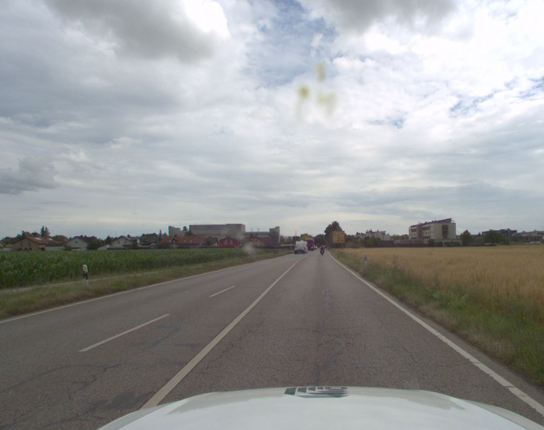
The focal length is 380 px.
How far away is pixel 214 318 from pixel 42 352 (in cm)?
305

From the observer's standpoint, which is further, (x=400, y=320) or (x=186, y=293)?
(x=186, y=293)

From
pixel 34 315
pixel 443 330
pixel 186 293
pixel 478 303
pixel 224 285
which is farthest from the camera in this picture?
pixel 224 285

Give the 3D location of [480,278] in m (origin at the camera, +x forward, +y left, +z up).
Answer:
(9.35, -5.42, -1.64)

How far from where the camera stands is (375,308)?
352 inches

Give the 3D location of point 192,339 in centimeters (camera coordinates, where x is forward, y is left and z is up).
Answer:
(639, 128, -204)

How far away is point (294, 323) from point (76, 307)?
22.7ft

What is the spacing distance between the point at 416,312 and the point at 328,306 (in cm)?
220

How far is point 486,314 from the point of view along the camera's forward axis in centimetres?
695

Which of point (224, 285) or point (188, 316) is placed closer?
point (188, 316)

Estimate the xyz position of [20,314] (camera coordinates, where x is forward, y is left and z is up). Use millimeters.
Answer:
(10102, 6196, -2485)

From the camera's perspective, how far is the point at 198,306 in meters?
10.0

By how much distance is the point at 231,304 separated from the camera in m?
10.1

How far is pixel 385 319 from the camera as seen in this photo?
25.0ft

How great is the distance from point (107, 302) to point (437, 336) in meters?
9.73

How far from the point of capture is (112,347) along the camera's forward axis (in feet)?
19.7

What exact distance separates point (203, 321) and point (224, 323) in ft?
1.84

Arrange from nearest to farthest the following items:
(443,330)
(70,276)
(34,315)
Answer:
(443,330)
(34,315)
(70,276)

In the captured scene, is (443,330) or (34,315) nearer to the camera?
(443,330)

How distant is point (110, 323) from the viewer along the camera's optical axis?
8321 mm

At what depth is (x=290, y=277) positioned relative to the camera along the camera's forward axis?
1839cm

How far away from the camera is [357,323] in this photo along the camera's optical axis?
24.1 feet

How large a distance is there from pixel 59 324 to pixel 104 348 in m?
3.15
